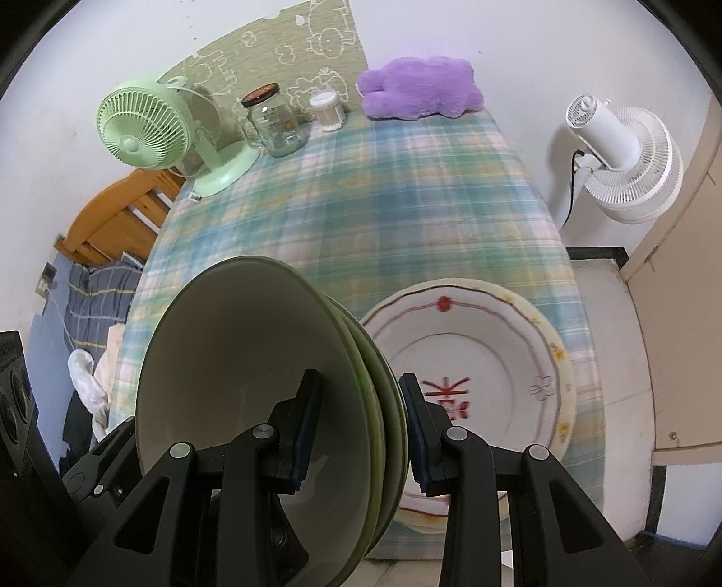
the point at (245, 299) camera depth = 4.4 inches
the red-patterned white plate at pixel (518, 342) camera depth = 7.6 inches
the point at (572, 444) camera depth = 7.0 inches
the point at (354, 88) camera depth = 17.2 inches
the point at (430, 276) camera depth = 11.2 inches
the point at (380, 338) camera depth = 8.6 inches
